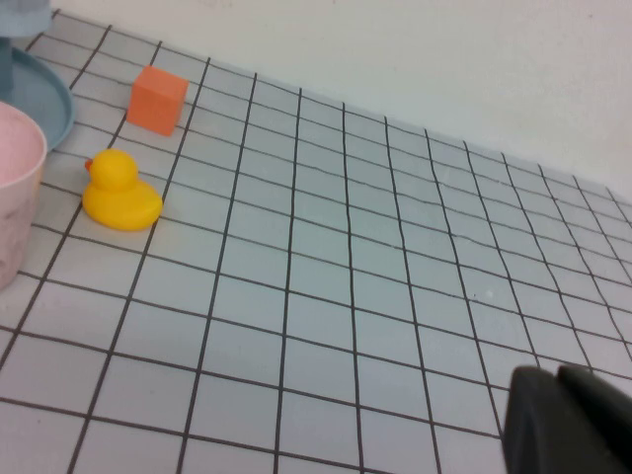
Operator: Distance to the duck at 119,193 exceeds distance to the surface at 126,356 by how much? Round it. Reply in plain English.
Robot: The front-to-back separation from the surface at 126,356 back to the duck at 119,193 is 6 centimetres.
Operator: From the camera's viewpoint, is the surface at 36,265 closer in than the surface at 256,280? Yes or no?
Robot: yes
Operator: Depth of the surface at 196,99 from the viewer? Round it. Reply in plain English.
Robot: The picture puts the surface at 196,99 at a depth of 53 centimetres.
Operator: how far is the duck at 119,193 from the surface at 196,99 in real life
Round it. Reply in plain English.
Robot: The vector from the surface at 196,99 to the duck at 119,193 has a length of 18 centimetres.
Operator: Say the depth of the surface at 99,144. Round it. Reply in plain English.
Robot: In this image, the depth of the surface at 99,144 is roughly 43 centimetres.
Operator: Find the distance between the surface at 314,301 and the camera. Round it. Reply in plain English.
Robot: The camera is separated from the surface at 314,301 by 40 centimetres.
Operator: The surface at 245,142 — depth? Round it. Reply in plain English.
Robot: Along the camera's viewing axis, the surface at 245,142 is 51 centimetres out.
